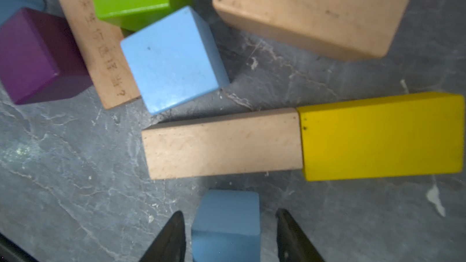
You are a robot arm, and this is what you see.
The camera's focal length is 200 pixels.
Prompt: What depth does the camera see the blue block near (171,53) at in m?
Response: 0.071 metres

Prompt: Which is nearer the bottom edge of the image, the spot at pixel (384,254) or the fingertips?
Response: the spot at pixel (384,254)

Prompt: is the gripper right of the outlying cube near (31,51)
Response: yes

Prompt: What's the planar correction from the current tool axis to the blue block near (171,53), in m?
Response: left: 0.022 metres; up: 0.073 metres

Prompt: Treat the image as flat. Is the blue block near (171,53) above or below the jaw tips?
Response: above

